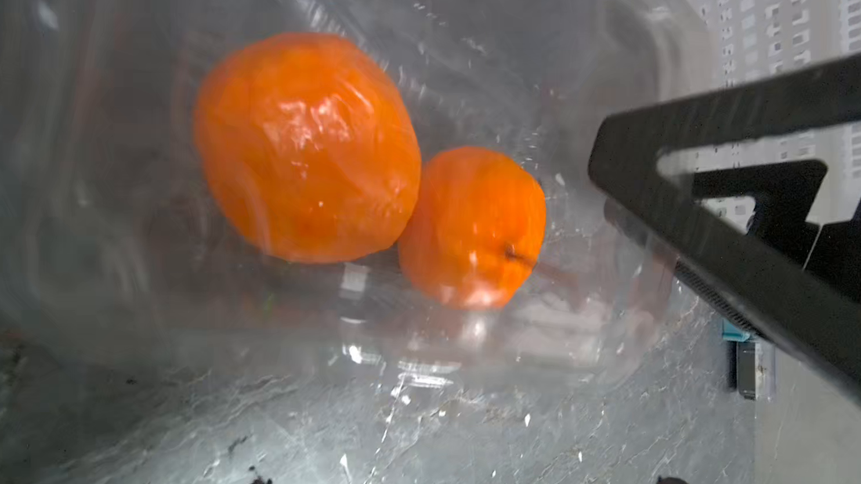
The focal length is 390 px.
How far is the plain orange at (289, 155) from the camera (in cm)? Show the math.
Actual span ≈ 5.3 cm
Edges: (208, 183), (407, 116)
Apparent span = √((407 − 208)² + (183 − 116)²) = 210 px
Distance = focal length × actual span / apparent span = 390 × 5.3 / 210 = 9.8 cm
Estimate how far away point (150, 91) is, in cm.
11.3
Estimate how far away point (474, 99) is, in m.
0.190
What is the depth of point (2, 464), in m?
0.096
